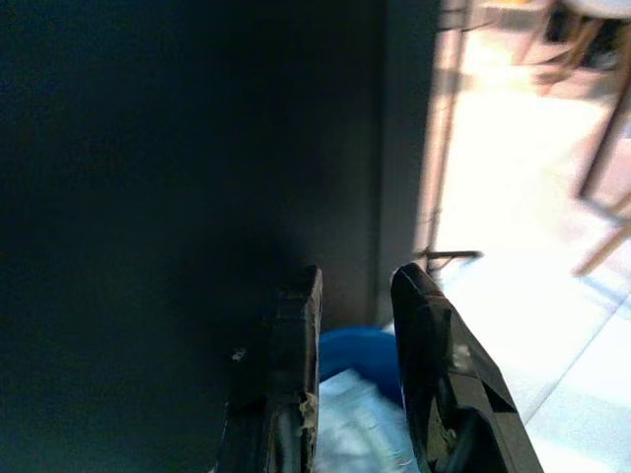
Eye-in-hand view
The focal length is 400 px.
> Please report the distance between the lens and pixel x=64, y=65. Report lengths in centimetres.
31.6 cm, roughly.
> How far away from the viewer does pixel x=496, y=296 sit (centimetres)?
About 101.5 cm.
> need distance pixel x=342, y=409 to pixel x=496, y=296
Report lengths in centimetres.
55.6 cm or so.
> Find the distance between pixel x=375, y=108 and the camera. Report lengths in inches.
Maybe 23.6 in.
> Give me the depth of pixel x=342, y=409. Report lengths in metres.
About 0.668 m.
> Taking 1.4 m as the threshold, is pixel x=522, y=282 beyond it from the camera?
no
